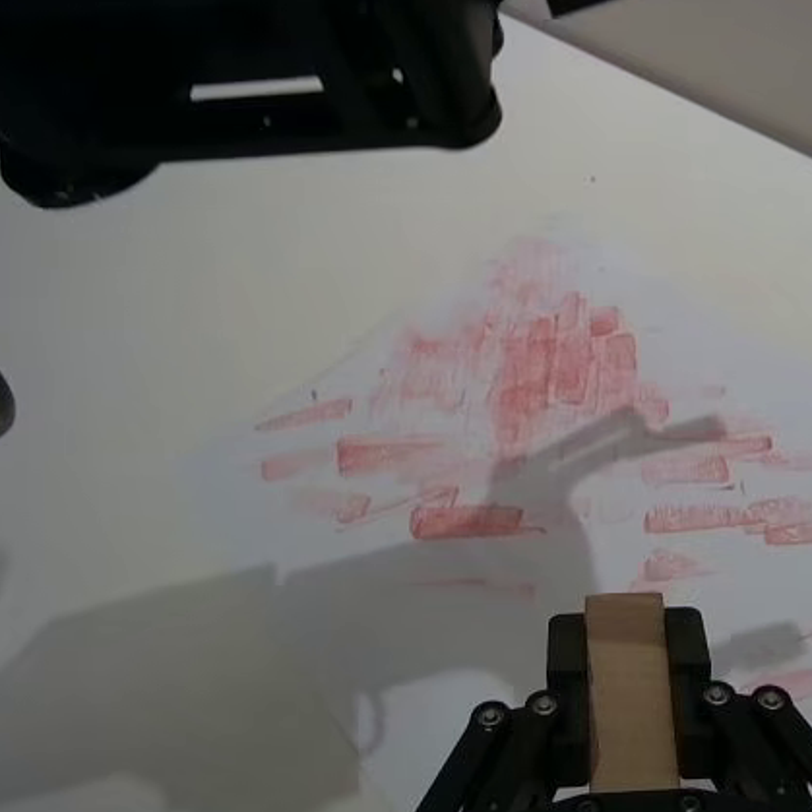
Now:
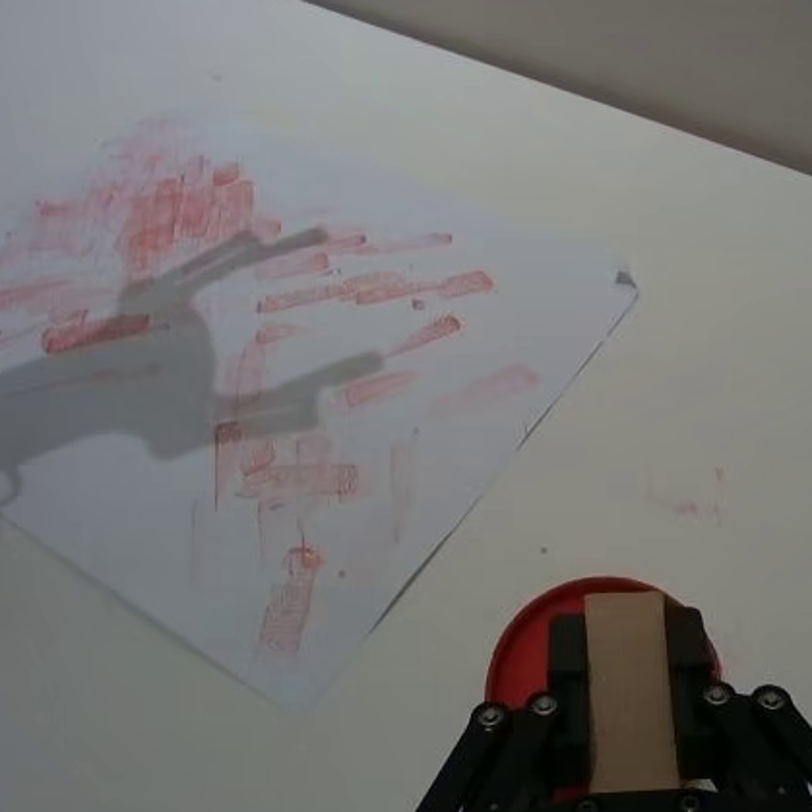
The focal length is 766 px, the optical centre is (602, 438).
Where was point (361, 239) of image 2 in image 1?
[766, 443]
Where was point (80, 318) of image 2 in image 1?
[450, 499]
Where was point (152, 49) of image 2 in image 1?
[526, 147]
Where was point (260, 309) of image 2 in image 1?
[649, 526]
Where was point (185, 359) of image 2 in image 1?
[562, 584]
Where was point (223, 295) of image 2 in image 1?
[605, 497]
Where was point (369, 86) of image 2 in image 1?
[767, 220]
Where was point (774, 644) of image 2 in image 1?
out of view
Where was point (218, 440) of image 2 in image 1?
hidden
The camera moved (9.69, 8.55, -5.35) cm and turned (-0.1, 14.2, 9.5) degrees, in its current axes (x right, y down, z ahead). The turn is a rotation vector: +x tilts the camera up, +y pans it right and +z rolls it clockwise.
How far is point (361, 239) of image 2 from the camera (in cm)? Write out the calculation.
Same point in image 1: (766, 443)
Lens distortion: small
Corrected for the turn = (766, 443) rotated by (0.1, -14.2, -9.5) degrees = (573, 431)
Disparity in x = 573 - 361 = 212 px
Pixels from centre = 573 - 602 = -29 px
Depth = (focal length * move right - pixels from centre * move ahead) / disparity = (766 * 9.69 - (-29) * (-5.35)) / 212 = (7422.54 - 155.15) / 212 = 7267.39 / 212 = 34.3 cm
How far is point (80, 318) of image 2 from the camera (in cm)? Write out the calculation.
Same point in image 1: (450, 499)
Lens distortion: small
Corrected for the turn = (450, 499) rotated by (0.1, -14.2, -9.5) degrees = (253, 546)
Disparity in y = 546 - 318 = 228 px
Pixels from centre = 546 - 438 = 108 px
Depth = (focal length * move down - pixels from centre * move ahead) / disparity = (766 * 8.55 - 108 * (-5.35)) / 228 = (6549.3 - (-577.8)) / 228 = 7127.1 / 228 = 31.3 cm
